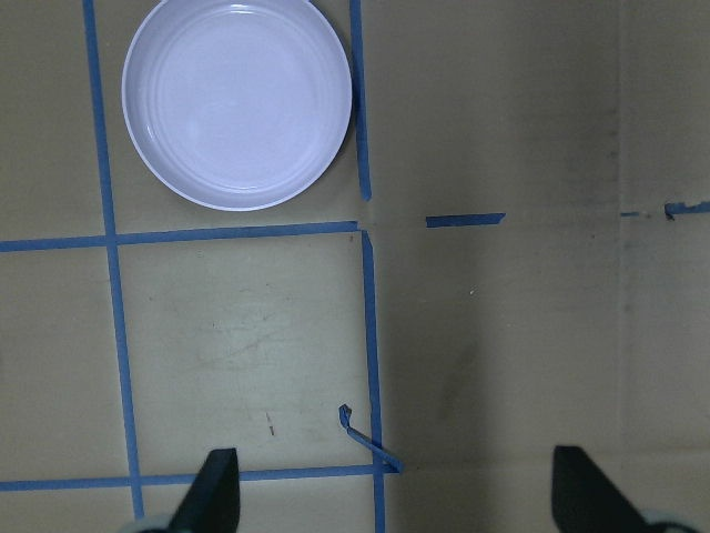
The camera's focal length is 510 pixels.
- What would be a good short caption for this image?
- Pale plate on a blue-taped surface
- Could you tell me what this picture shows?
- A robot's or hand-held gripper's view looks down on a brownish surface marked with a grid of blue tape, with a round, pale plate near the top.
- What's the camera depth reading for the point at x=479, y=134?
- 470 millimeters
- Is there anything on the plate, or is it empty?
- It's empty.
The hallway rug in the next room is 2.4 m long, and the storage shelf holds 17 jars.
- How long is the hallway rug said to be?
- The hallway rug is 2.4 m long.
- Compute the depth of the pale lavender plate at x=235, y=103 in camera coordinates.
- 463 millimeters
